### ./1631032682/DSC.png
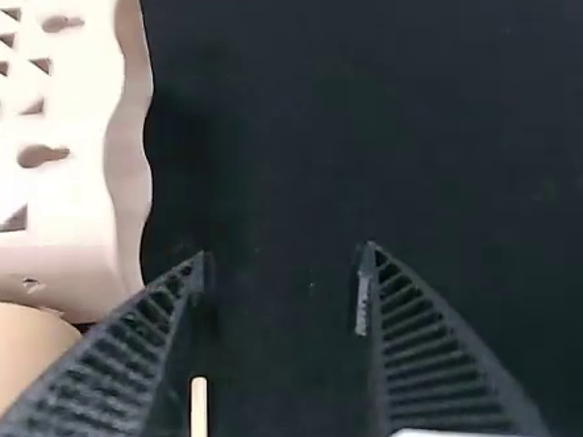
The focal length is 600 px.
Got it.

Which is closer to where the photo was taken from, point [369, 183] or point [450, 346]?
point [450, 346]

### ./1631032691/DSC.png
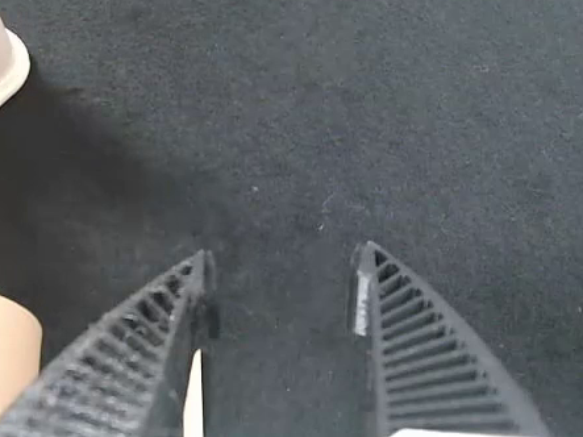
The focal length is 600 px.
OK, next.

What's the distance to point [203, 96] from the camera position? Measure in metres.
around 0.24 m

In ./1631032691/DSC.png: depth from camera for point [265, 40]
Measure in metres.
around 0.25 m

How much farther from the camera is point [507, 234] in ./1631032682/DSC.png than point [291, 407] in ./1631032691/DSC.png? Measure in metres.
0.08 m

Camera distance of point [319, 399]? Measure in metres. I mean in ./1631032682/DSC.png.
around 0.23 m

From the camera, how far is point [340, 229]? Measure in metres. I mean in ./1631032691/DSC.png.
around 0.22 m

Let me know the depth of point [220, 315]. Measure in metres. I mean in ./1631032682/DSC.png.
around 0.25 m

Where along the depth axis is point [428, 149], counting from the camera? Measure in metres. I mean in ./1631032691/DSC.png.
around 0.23 m

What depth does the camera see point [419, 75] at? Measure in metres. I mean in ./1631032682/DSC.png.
around 0.32 m

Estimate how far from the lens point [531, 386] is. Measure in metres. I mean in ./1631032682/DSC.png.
around 0.24 m

